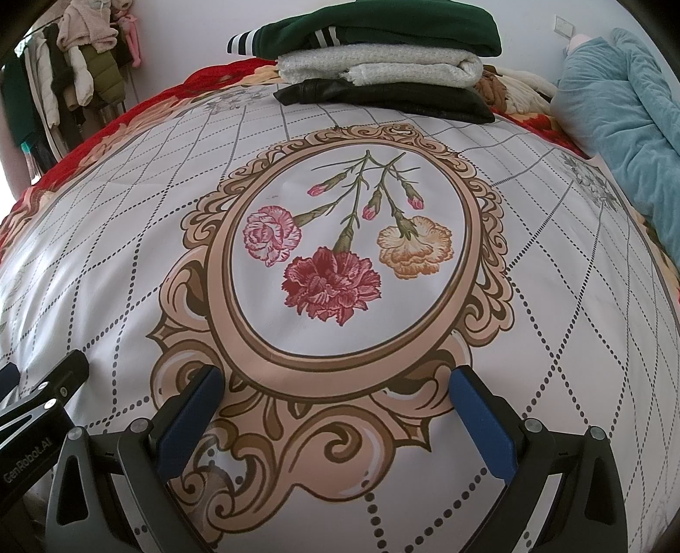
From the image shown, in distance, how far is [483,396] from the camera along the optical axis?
7.7cm

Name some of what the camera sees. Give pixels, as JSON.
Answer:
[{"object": "teal plush blanket", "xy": [621, 138]}]

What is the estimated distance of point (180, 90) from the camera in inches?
23.34

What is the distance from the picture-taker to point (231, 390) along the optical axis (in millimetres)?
114

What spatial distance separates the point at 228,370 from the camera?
0.393 feet

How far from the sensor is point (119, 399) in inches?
3.85

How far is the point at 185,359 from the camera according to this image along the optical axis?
0.122 meters
